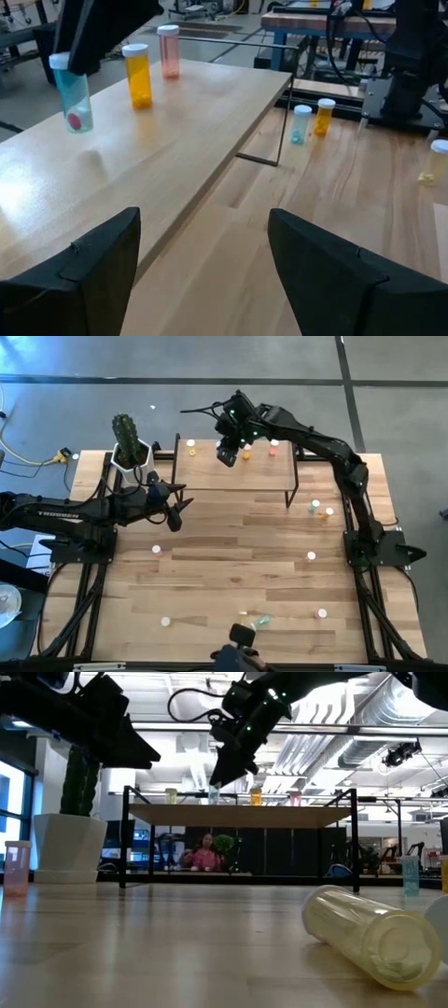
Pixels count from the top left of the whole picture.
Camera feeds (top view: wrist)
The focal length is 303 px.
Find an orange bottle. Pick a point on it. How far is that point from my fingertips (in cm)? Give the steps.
Where the fingertips would meet: at (211, 223), depth ≈ 11.0 cm
Orange bottle: at (136, 75), depth ≈ 31.0 cm
Forward = object depth - fingertip depth = 31.0 - 11.0 = 20.0 cm
Right of the fingertips ≈ -5.9 cm
Down from the fingertips ≈ -11.7 cm
Total distance = √(forward² + right² + down²) = √(20.0² + (-5.9)² + (-11.7)²) = 23.9 cm
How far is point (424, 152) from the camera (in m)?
0.482
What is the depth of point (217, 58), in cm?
354.5
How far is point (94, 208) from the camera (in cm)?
19.7
